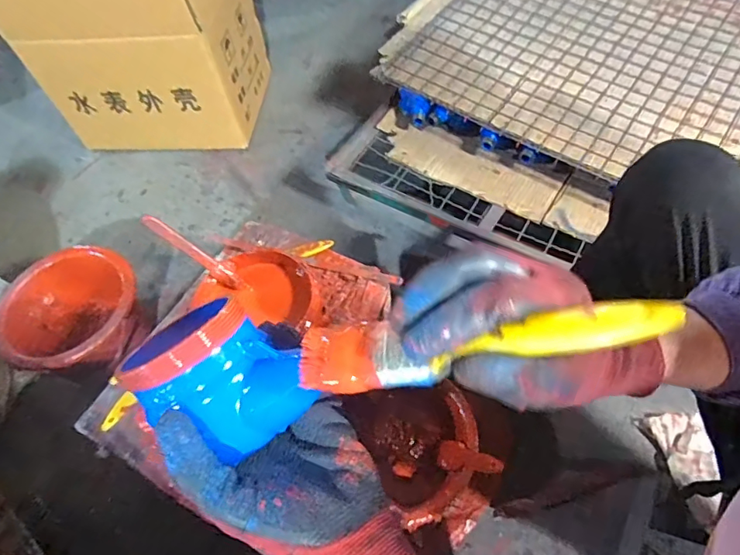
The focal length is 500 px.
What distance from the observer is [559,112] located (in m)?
0.925

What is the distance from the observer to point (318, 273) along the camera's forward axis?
0.769m

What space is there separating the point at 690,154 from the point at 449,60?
629 mm

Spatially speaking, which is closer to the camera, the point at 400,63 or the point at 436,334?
the point at 436,334

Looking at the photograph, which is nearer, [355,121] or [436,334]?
[436,334]

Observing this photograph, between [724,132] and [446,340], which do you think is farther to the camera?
[724,132]

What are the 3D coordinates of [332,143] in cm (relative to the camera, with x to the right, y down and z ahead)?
(-9.3, -33.4, 125.3)

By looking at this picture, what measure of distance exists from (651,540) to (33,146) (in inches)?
62.22

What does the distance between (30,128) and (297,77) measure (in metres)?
0.717

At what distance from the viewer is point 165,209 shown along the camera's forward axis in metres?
1.159

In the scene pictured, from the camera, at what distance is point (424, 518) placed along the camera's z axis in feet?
2.211

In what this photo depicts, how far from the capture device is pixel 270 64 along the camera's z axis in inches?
53.53

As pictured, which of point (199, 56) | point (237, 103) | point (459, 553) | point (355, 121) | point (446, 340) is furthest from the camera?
point (355, 121)

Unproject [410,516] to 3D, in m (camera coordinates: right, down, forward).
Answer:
(0.055, 0.322, 0.675)

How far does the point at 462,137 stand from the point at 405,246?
259 mm

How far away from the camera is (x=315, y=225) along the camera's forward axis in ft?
3.539

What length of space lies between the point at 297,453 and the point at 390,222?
2.604ft

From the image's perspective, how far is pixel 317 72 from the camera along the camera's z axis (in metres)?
1.363

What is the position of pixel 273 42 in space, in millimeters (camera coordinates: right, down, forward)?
(-276, -680, 1465)

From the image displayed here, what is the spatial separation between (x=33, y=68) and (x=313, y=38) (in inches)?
28.26

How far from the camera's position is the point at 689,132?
34.59 inches

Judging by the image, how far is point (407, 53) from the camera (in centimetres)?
101.2

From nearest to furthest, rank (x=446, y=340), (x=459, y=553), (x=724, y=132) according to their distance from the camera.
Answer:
(x=446, y=340)
(x=459, y=553)
(x=724, y=132)
